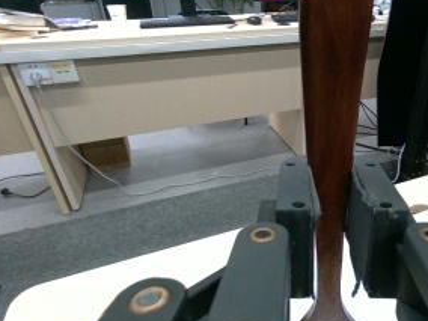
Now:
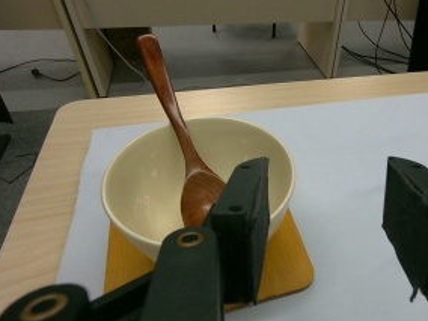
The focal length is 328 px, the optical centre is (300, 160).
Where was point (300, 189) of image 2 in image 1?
out of view
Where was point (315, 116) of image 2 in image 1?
hidden
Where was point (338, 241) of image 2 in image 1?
out of view
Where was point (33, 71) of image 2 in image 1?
[3, 190]
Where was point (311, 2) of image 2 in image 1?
[277, 95]
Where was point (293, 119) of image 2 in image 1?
hidden
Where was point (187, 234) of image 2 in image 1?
on the gripper
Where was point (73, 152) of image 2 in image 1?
out of view
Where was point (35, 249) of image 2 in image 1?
out of view
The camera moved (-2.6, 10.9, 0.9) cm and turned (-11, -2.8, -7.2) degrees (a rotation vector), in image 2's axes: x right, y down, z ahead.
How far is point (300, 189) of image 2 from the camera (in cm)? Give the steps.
In image 1: out of view, so can't triangulate
Estimated depth ≈ 30.5 cm
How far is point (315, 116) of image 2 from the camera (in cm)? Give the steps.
In image 1: hidden, so can't triangulate
Estimated depth ≈ 39.6 cm
